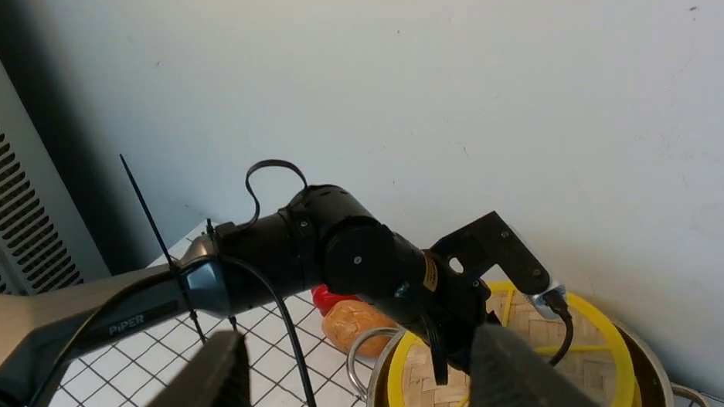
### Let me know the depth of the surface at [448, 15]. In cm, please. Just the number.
57.0

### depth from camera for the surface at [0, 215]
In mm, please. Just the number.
1049

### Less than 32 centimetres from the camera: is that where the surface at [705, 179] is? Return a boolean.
false

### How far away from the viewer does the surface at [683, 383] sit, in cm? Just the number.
67.3

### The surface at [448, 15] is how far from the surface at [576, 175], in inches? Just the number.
6.7

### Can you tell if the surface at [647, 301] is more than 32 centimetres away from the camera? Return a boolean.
true

